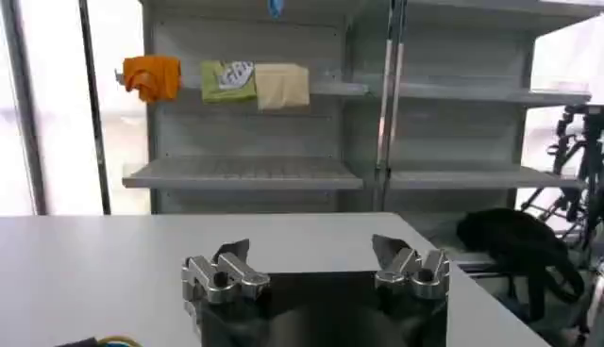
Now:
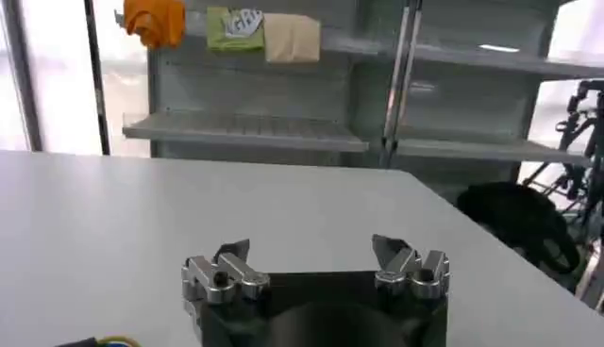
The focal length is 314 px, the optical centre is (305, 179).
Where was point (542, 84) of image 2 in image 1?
[528, 111]
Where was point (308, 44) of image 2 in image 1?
[297, 91]
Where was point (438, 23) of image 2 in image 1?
[422, 60]
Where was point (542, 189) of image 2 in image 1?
[541, 212]
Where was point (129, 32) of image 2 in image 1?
[128, 89]
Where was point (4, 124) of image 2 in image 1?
[8, 178]
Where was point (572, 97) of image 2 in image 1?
[559, 121]
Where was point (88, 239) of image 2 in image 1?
[82, 313]
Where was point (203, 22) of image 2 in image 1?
[197, 75]
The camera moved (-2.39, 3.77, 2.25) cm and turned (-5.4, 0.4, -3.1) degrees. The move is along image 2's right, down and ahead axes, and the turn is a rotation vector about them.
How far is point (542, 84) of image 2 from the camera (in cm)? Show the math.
Match in image 1: (528, 111)
Lens distortion: small
Corrected for the turn = (528, 111) rotated by (5.4, -0.4, 3.1) degrees = (534, 92)
Disparity in x = 534 - 542 = -8 px, too small to triangulate
Estimated depth ≈ 163.0 cm
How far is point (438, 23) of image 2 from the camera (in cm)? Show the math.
Match in image 1: (422, 60)
Lens distortion: small
Corrected for the turn = (422, 60) rotated by (5.4, -0.4, 3.1) degrees = (432, 32)
Disparity in y = 32 - 23 = 9 px, too small to triangulate
Estimated depth ≈ 146.8 cm
